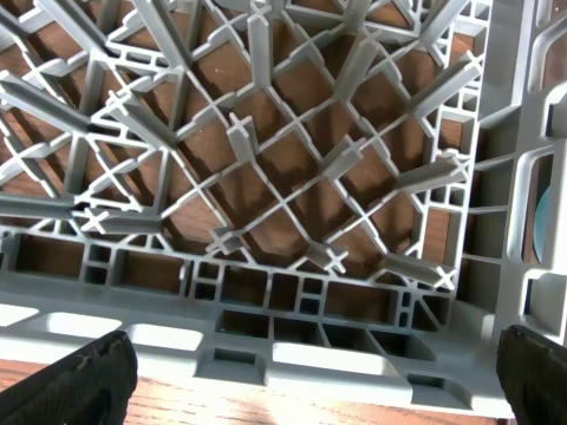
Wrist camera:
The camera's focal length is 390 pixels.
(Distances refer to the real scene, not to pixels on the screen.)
The segment joining the spot at (530, 187) and the spot at (331, 43) has a length of 16.2 cm.
Straight-line distance, the spot at (496, 300) to the spot at (135, 203): 22.9 cm.
Between the spot at (331, 43) and the spot at (337, 368), the more distant from the lens is the spot at (331, 43).
